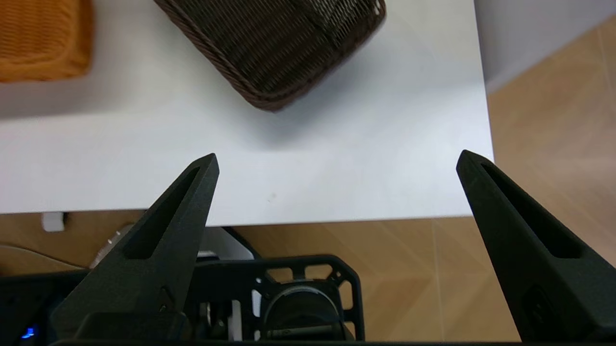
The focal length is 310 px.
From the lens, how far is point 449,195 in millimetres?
404

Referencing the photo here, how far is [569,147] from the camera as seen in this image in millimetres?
1224

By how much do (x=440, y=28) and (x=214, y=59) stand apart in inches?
12.90

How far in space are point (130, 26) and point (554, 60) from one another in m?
1.521

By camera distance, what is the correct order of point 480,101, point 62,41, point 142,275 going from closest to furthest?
point 142,275 → point 62,41 → point 480,101

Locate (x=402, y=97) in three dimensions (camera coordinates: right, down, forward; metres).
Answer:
(0.129, -0.107, 0.425)

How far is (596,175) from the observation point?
1.220 metres

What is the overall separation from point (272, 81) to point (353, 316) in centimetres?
31.2

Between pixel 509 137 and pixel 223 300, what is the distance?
126.3cm

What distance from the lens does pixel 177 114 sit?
40.3 cm

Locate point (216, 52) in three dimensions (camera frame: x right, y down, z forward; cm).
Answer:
(-9.5, -12.7, 32.2)

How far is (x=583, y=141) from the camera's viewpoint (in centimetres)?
123.1

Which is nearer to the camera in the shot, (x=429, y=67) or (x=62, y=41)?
(x=62, y=41)

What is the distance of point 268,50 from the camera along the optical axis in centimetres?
42.0

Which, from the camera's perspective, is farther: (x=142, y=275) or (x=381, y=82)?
(x=381, y=82)

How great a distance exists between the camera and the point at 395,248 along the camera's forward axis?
3.597 feet

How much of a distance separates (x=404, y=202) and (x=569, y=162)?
1223 millimetres

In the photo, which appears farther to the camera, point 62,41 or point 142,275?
point 62,41

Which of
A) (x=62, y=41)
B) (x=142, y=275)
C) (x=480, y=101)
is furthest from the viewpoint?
(x=480, y=101)

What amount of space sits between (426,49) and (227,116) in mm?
293

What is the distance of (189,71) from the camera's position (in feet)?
1.357

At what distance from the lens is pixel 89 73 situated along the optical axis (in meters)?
0.405

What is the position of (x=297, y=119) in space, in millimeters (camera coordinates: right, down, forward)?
(-15, -73, 411)
